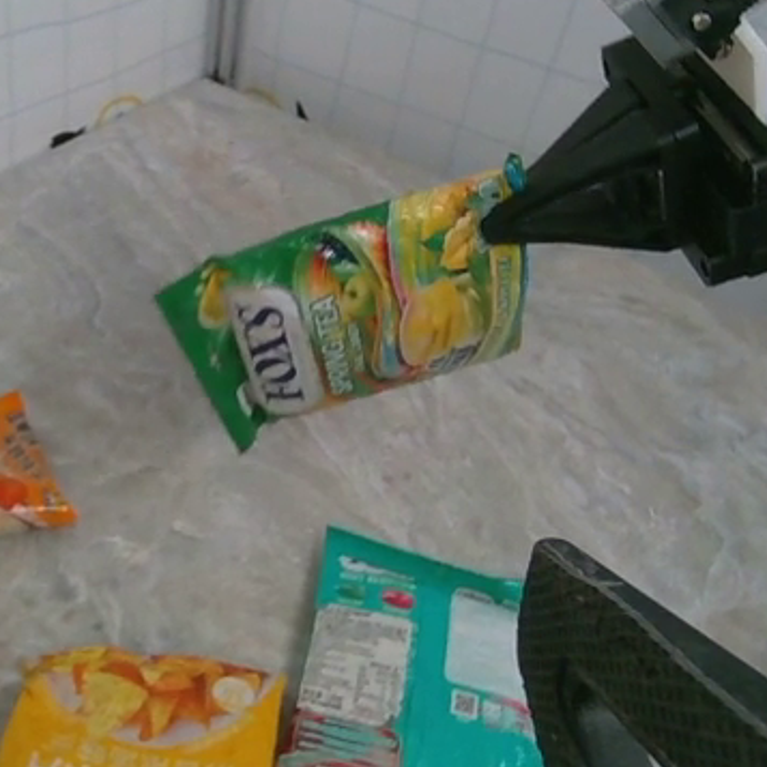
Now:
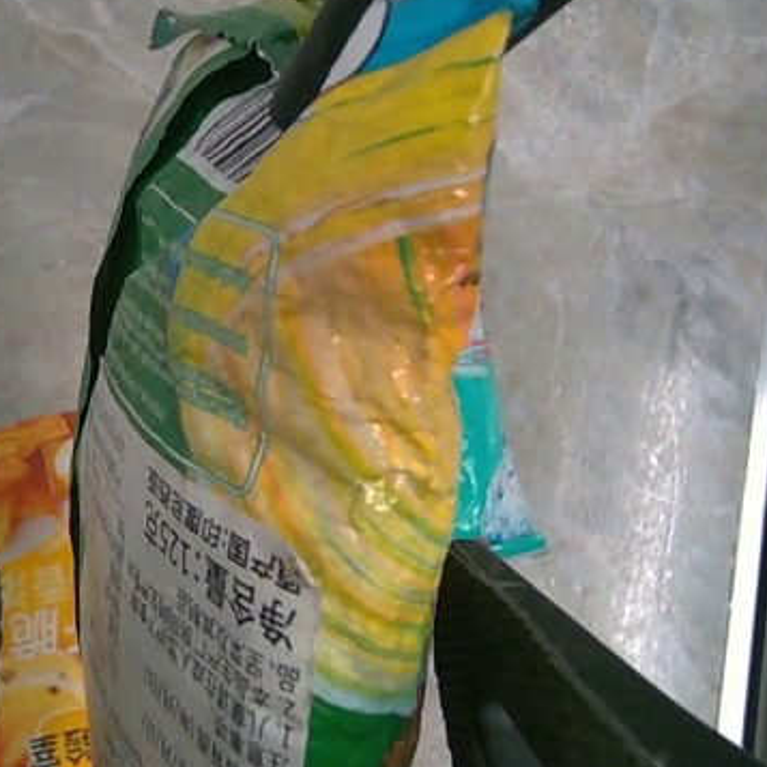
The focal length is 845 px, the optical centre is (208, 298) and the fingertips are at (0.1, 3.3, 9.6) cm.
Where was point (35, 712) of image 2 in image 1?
out of view
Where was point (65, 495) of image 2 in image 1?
[217, 714]
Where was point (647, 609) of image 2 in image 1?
out of view
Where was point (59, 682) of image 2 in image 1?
out of view
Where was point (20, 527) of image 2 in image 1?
[176, 724]
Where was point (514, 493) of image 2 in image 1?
out of view
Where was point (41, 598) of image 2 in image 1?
out of view
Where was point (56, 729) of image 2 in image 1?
out of view
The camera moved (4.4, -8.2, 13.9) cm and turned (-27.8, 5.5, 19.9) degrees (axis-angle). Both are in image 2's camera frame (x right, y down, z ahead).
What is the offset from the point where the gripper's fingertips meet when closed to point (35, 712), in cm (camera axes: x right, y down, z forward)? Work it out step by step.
Same point in image 1: out of view, so can't triangulate
Depth ≈ 26.0 cm
Right of the camera = (x - centre x) · depth / focal length = (35 - 208) · 26.0 / 845 = -5.3 cm
Down from the camera = (y - centre y) · depth / focal length = (712 - 298) · 26.0 / 845 = 12.7 cm
From the fingertips = (right, down, depth) - fingertips = (-5.3, 12.7, 26.0) - (0.1, 3.3, 9.6) = (-5.4, 9.4, 16.4) cm
Between the fingers? no
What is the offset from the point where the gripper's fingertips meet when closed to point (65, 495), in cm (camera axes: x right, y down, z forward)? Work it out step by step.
Same point in image 1: (217, 714)
Lens distortion: small
Without the rotation = (217, 714) rotated by (27.8, -5.5, -19.9) degrees = (199, 270)
Shift in y = 270 - 495 = -225 px
Pixels from centre = 270 - 298 = -28 px
Depth = (focal length · move down - pixels from centre · move ahead) / shift = (845 · (-8.2) - (-28) · 13.9) / (-225) = (-6929 - (-389.2)) / (-225) = -6539.8 / (-225) = 29.1 cm
Right of the camera = (x - centre x) · depth / focal length = (65 - 208) · 29.1 / 845 = -4.9 cm
Down from the camera = (y - centre y) · depth / focal length = (495 - 298) · 29.1 / 845 = 6.8 cm
From the fingertips = (right, down, depth) - fingertips = (-4.9, 6.8, 29.1) - (0.1, 3.3, 9.6) = (-5.0, 3.5, 19.5) cm
Between the fingers? no
